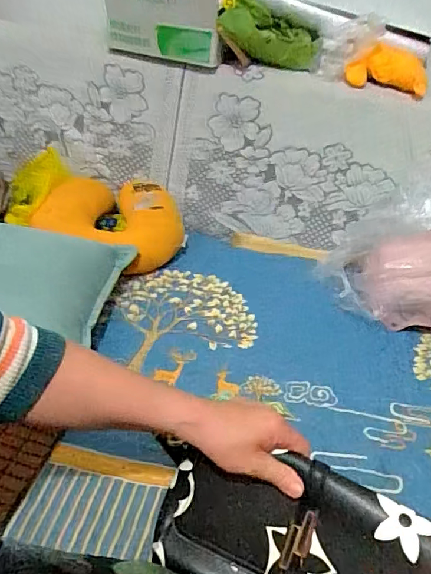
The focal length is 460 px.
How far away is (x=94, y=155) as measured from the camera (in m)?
1.07

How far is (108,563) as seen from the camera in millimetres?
432

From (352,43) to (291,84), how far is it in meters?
0.14

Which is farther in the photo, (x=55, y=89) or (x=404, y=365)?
(x=55, y=89)

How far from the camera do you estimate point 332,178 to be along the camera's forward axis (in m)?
0.98

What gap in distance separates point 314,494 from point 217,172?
74.7 cm

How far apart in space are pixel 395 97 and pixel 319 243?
33.9 centimetres

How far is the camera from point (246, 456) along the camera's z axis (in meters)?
0.43

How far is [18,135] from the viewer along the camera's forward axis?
1094 millimetres

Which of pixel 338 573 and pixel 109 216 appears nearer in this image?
pixel 338 573

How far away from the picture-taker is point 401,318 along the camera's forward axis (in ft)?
2.75

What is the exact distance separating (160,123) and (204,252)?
0.30m

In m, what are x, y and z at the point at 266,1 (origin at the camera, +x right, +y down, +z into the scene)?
(0.103, -0.575, 0.913)

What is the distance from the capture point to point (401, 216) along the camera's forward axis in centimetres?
80.6

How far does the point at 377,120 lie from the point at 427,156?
0.13 meters

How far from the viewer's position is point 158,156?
3.407 ft

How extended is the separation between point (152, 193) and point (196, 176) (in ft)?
0.38

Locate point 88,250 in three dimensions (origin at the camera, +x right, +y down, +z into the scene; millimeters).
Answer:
(-221, -64, 808)

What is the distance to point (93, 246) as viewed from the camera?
2.670 ft

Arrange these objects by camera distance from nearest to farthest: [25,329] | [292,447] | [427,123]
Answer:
[25,329] < [292,447] < [427,123]

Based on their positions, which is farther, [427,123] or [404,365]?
[427,123]

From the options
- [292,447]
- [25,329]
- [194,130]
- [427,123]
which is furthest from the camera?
[194,130]

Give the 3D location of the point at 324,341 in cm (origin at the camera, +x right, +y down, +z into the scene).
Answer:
(19.3, 9.7, 80.8)
